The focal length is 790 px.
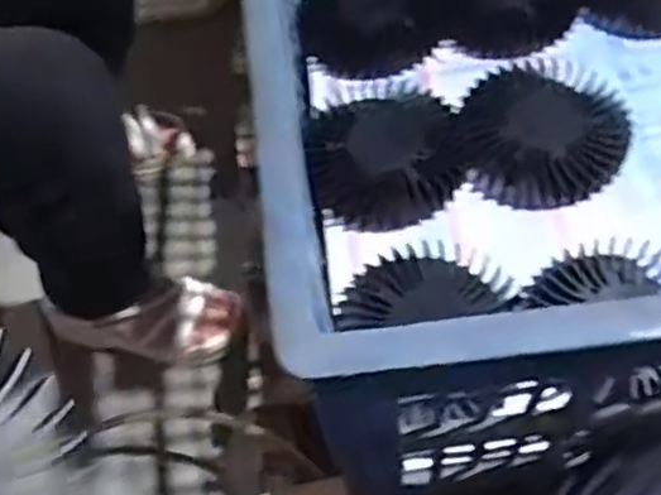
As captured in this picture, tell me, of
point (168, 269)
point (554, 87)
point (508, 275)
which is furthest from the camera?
point (168, 269)

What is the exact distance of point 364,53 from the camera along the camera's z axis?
2.704 ft

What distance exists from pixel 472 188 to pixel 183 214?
18.71 inches

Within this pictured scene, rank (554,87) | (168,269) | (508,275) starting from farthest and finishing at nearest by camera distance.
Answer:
1. (168,269)
2. (554,87)
3. (508,275)

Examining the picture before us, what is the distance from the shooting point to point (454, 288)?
0.66 m

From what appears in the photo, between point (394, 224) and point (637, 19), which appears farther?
point (637, 19)

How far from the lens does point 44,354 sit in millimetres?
954

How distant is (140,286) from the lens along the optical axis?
86.7 centimetres

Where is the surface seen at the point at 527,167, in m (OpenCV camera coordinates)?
(0.176, -0.072, 0.700)

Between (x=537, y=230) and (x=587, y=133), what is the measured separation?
10.0 cm

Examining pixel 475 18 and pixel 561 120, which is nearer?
pixel 561 120

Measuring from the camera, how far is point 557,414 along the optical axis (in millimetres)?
538

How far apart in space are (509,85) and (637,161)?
0.14 metres

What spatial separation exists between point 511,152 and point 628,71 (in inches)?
6.59

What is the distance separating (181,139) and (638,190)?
620 mm

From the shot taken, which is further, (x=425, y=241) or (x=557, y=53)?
(x=557, y=53)

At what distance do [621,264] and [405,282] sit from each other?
7.07 inches

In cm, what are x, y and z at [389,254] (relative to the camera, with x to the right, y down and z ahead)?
(5.2, 0.6, 68.6)

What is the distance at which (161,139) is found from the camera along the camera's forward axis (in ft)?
3.49

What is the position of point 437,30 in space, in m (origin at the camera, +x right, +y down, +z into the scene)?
(0.115, -0.232, 0.846)

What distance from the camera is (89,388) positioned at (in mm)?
955

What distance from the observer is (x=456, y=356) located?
1.240ft

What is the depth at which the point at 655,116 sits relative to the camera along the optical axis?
0.76 metres
